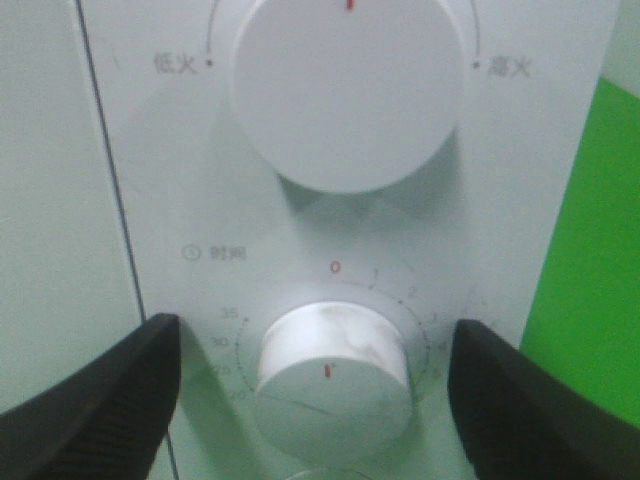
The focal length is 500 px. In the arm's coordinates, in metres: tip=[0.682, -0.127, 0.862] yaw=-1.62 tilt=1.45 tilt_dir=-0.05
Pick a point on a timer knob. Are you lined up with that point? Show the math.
Timer knob: at (336, 376)
Going straight down, the gripper lands at: (321, 352)
Gap right in the picture: about 0.003 m
Gap up in the picture: about -0.012 m
Picture right, in the arm's axes = (cos(yaw), sin(yaw)) = (cos(-1.62), sin(-1.62)) = (-0.049, -0.999)
Picture up, in the arm's axes = (-sin(yaw), cos(yaw)) = (0.999, -0.049)
Move = gap right * picture right + gap up * picture up = 0.003 * (-0.049, -0.999) + (-0.012) * (0.999, -0.049) = (-0.012, -0.002) m
Goal = tip + move = (0.682, -0.127) + (-0.012, -0.002) = (0.670, -0.129) m
Length of the move = sqrt((-0.012)^2 + (-0.002)^2) = 0.012 m
Lined up (within 0.02 m)? 0.012 < 0.02, so yes
